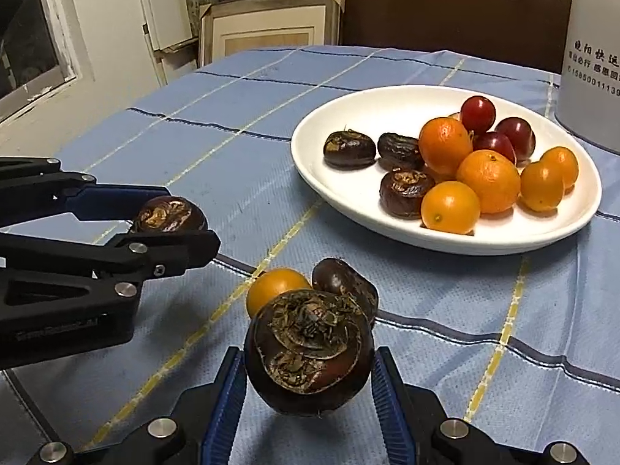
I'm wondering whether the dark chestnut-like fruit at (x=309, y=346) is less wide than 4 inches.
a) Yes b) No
a
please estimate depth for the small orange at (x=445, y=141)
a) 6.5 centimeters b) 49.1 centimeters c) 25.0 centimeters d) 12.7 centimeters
c
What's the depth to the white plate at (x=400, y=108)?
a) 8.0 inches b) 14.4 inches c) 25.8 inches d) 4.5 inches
b
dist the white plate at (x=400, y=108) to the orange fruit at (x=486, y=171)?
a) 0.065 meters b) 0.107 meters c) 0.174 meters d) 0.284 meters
c
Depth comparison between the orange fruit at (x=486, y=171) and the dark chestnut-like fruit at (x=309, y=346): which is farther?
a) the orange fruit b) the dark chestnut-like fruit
a
